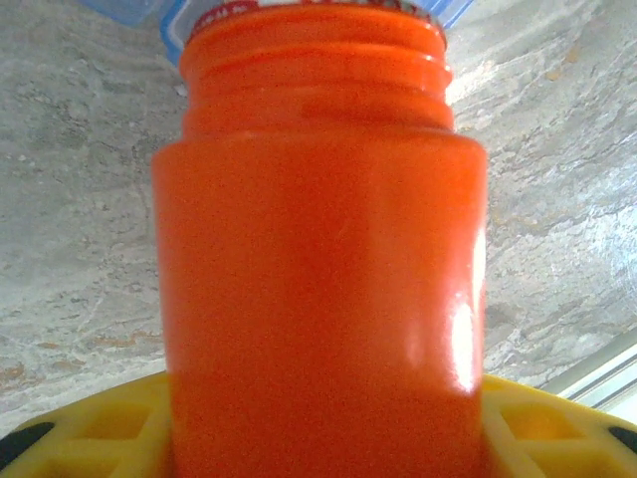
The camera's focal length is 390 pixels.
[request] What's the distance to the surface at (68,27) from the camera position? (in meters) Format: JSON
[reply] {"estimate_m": 0.083}
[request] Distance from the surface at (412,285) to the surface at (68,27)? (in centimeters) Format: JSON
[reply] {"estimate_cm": 8.9}
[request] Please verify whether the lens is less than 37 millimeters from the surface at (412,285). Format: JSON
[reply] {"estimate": false}
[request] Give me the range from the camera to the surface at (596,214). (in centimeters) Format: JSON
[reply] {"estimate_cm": 15.9}
